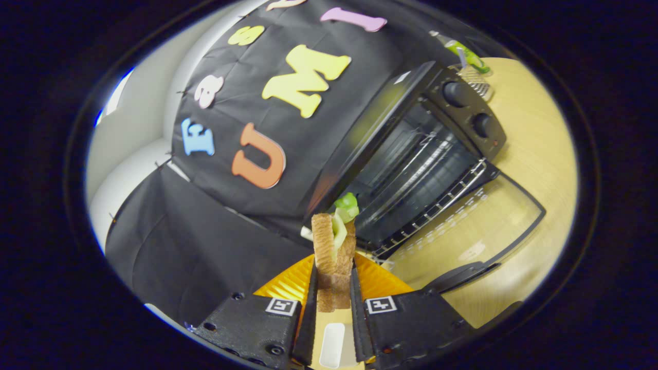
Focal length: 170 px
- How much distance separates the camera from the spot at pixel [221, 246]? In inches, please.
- Around 28.2 inches.
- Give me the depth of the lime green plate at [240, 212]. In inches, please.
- I can't find the lime green plate in this picture.
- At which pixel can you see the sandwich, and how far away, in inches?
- [334, 246], 4.9 inches
